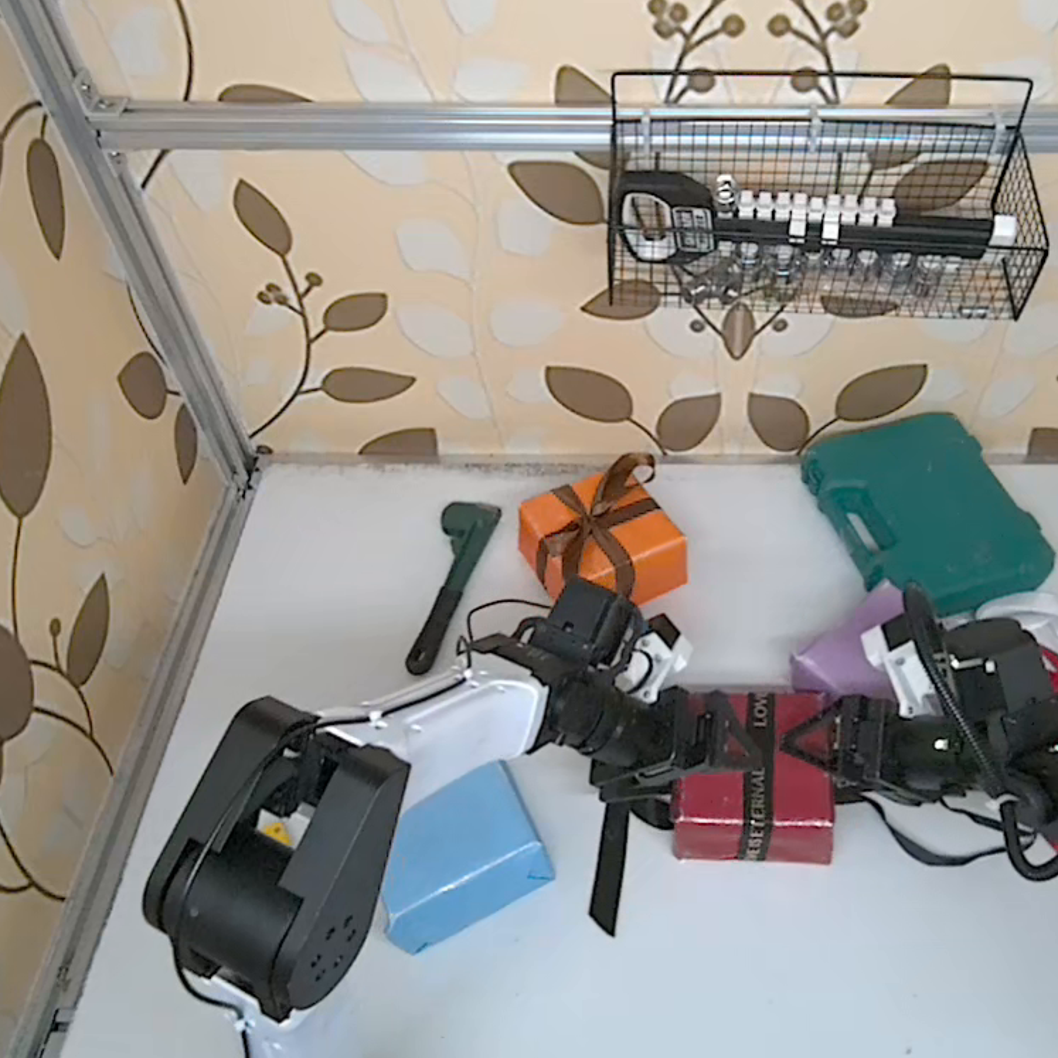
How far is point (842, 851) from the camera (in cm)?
92.0
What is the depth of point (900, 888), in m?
0.914
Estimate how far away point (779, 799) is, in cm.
86.9
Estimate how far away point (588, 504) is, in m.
1.077
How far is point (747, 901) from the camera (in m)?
0.901
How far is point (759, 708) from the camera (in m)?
0.925
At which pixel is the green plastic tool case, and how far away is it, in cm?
(921, 509), 112.3 cm
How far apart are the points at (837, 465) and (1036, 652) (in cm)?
47.6
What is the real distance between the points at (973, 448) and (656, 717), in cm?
56.2
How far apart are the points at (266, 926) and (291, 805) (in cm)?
7.1
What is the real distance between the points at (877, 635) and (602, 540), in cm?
31.2
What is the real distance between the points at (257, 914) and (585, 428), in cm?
80.8
